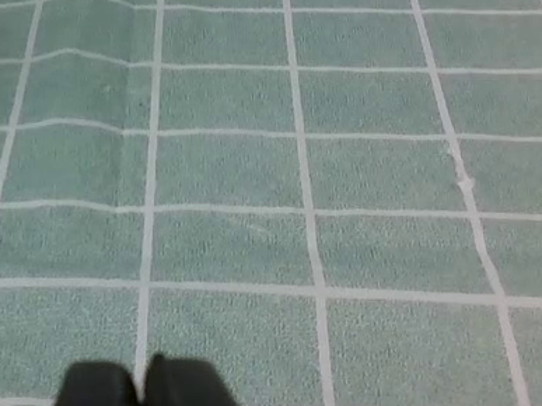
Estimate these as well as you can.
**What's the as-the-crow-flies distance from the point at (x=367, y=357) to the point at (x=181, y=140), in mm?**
about 106 millimetres

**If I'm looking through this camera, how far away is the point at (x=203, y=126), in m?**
about 0.420 metres

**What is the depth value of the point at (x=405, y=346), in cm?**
about 34.9 centimetres

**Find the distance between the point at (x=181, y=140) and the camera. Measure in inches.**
about 16.2 inches

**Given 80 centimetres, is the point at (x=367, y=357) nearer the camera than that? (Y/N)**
Y

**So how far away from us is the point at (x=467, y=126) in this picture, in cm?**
about 42.9 centimetres

